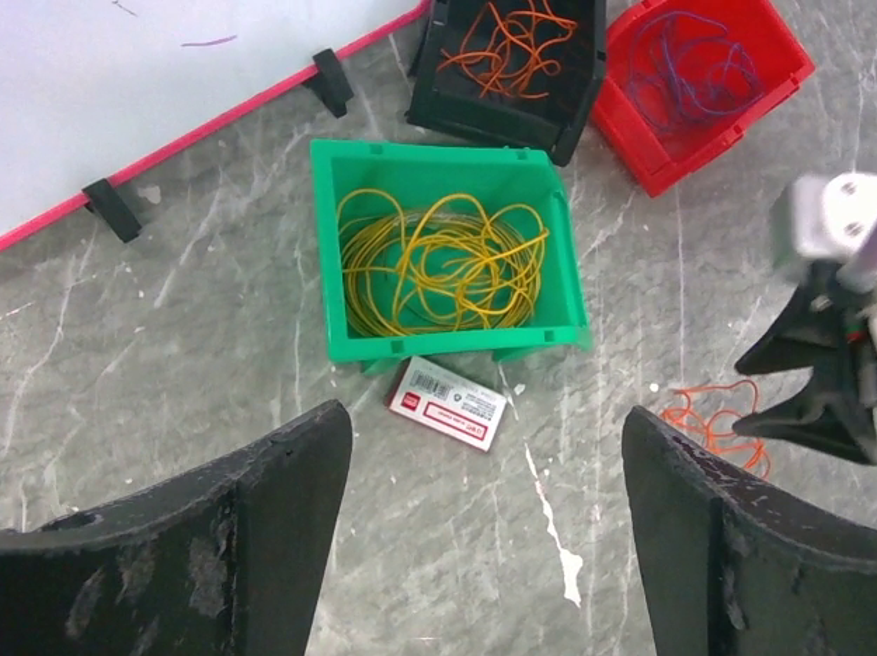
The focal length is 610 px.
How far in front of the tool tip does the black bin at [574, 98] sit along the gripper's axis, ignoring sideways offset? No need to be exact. 32 cm.
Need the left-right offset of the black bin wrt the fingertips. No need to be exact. 5 cm to the right.
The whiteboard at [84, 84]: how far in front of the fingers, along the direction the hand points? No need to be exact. 21 cm.
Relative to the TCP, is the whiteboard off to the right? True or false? False.
